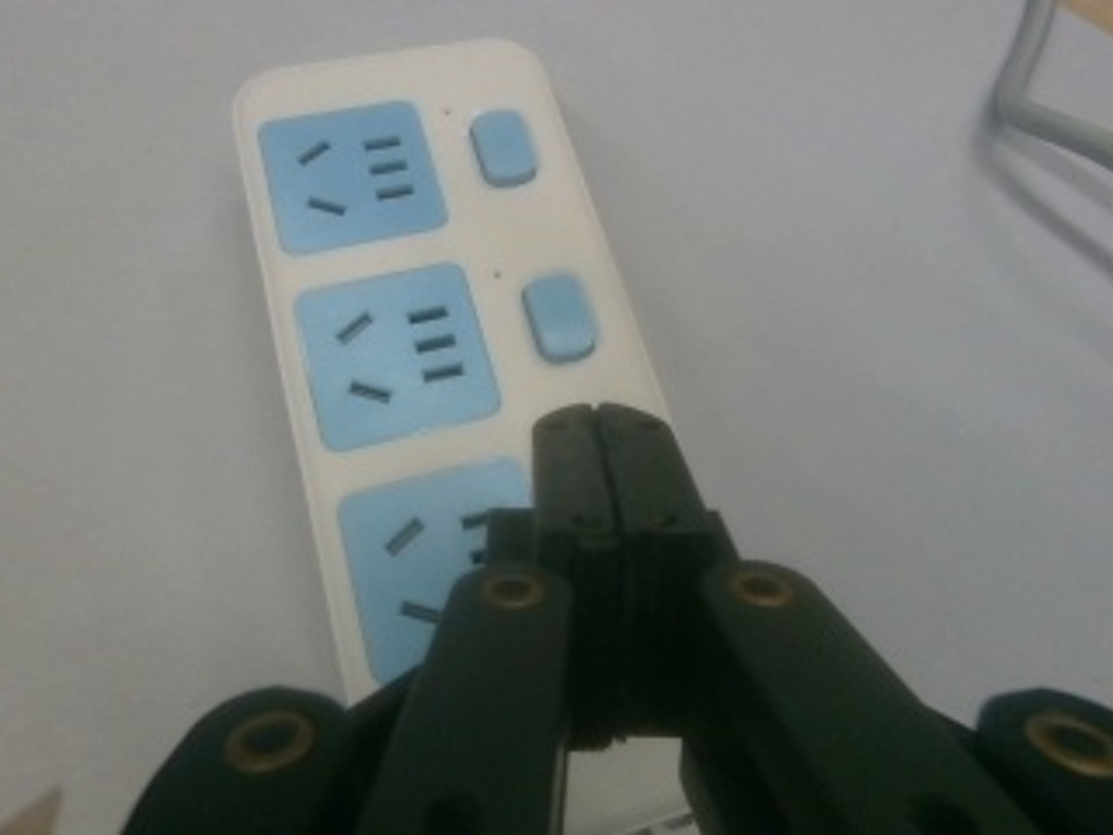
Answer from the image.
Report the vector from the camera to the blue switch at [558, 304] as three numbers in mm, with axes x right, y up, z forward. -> (6, 22, 150)
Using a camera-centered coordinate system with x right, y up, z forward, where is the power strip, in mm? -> (-14, 18, 148)
